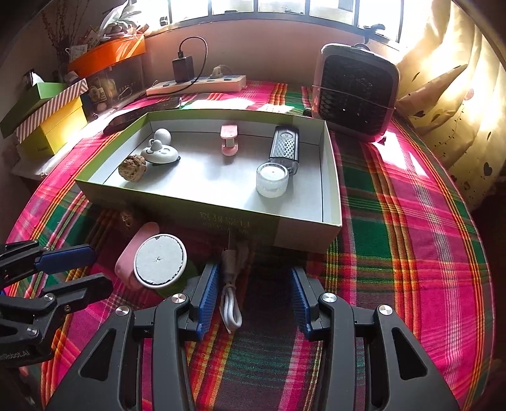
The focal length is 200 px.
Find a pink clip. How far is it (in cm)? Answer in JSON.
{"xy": [229, 131], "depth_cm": 19.1}
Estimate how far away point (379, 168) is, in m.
0.200
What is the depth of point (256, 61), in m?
0.436
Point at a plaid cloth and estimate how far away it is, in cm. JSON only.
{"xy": [408, 248], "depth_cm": 13.1}
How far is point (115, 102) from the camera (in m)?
0.417
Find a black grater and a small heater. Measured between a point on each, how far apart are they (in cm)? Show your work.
Black grater: at (283, 150), depth ≈ 17.1 cm
Small heater: at (355, 86), depth ≈ 18.2 cm
Gap in the image plane ≈ 14.5 cm
Depth gap = 18.2 − 17.1 = 1.1 cm
Distance = √(gap in the image plane² + depth gap²) = √(14.5² + 1.1²) = 14.5 cm
